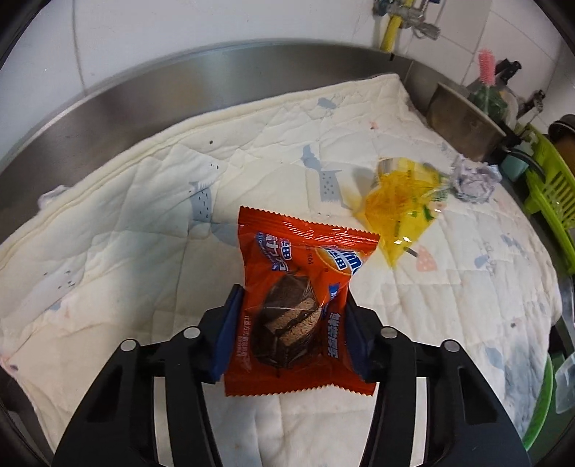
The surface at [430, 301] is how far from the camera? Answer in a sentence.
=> The surface at [430, 301] is at a depth of 149mm.
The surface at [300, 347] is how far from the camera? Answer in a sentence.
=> The surface at [300, 347] is at a depth of 90mm.
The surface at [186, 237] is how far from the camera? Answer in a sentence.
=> The surface at [186, 237] is at a depth of 153mm.
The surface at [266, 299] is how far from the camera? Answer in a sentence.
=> The surface at [266, 299] is at a depth of 98mm.
